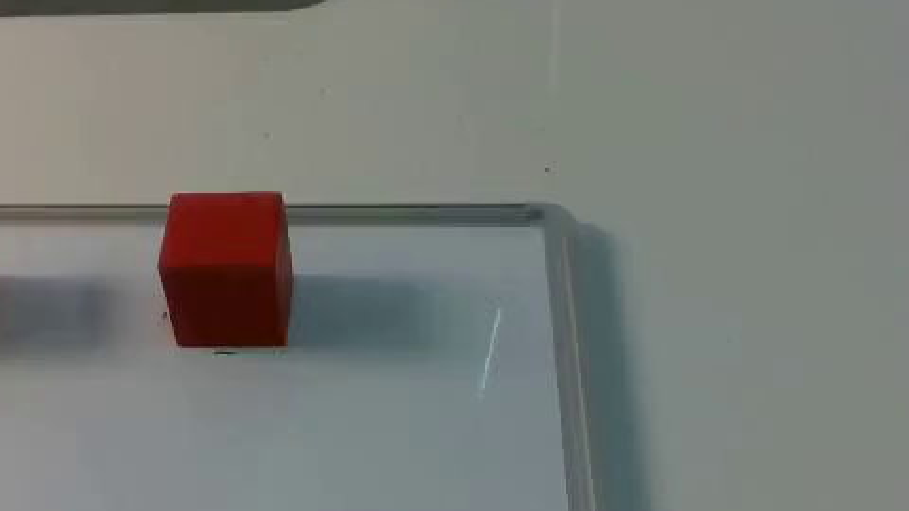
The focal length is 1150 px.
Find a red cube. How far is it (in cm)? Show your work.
Position in the image: (224, 269)
Endpoints: (224, 193), (224, 347)
Size in pixels = 347 - 193 = 154 px
Actual size ≈ 6.7 cm
Depth = focal length × actual size / size in pixels = 1150 × 6.7 / 154 = 50.0 cm
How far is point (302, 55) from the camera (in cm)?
69.1
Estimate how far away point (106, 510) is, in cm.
46.2
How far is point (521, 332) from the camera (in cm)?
52.6
